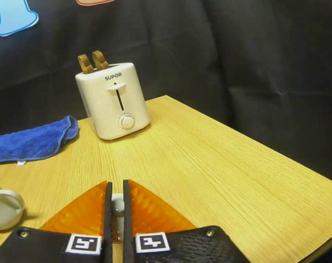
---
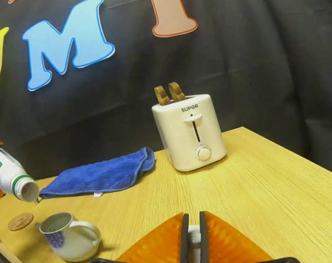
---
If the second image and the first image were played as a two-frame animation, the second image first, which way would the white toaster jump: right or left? left
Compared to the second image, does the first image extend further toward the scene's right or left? right
